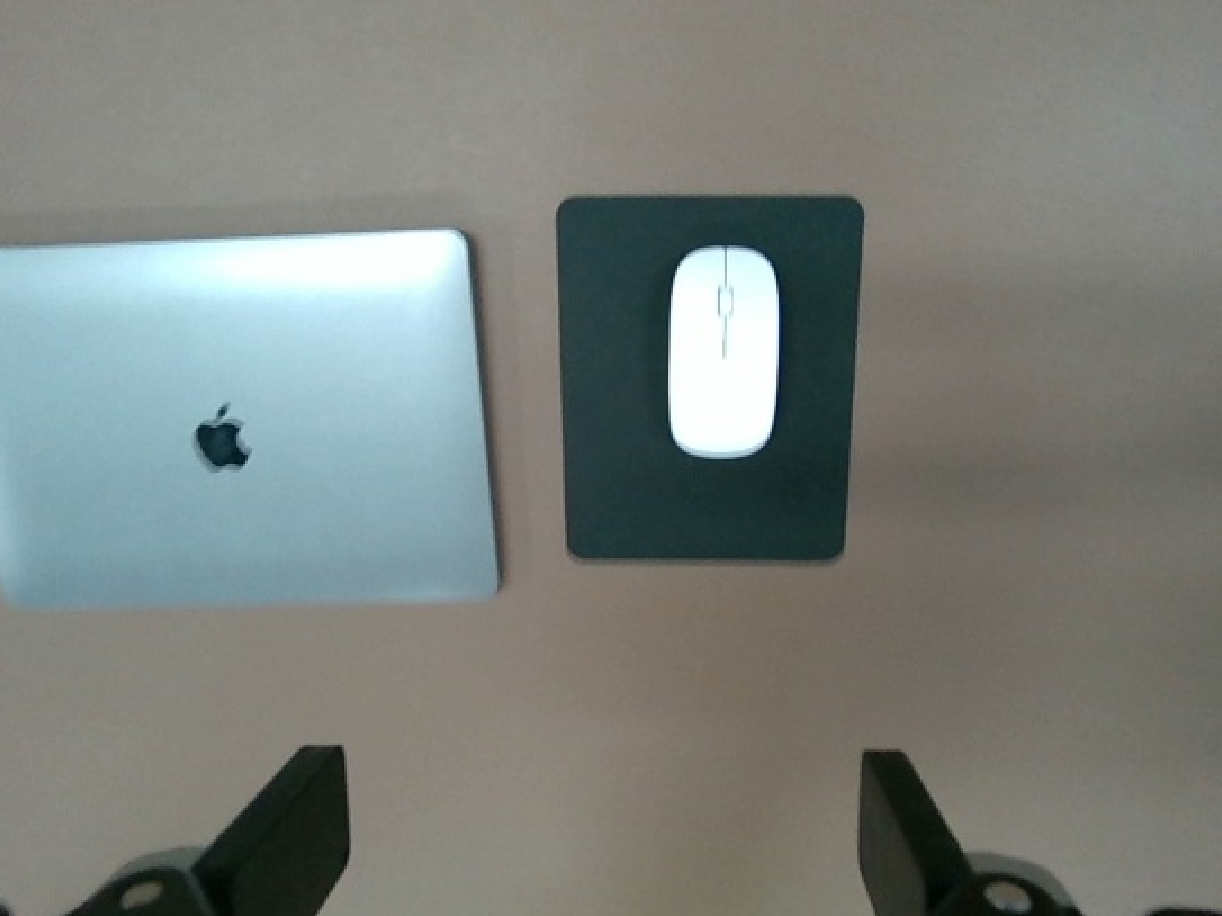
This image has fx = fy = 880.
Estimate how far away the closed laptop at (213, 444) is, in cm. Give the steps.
Physical size ≈ 21.3 cm
Opposite edges: (205, 241), (220, 603)
Size in the image = √((220 - 205)² + (603 - 241)²) = 362 px
Distance = focal length × physical size / size in the image = 880 × 21.3 / 362 = 51.8 cm
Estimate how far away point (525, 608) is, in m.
0.53
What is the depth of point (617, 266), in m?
0.47
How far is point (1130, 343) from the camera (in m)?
0.48
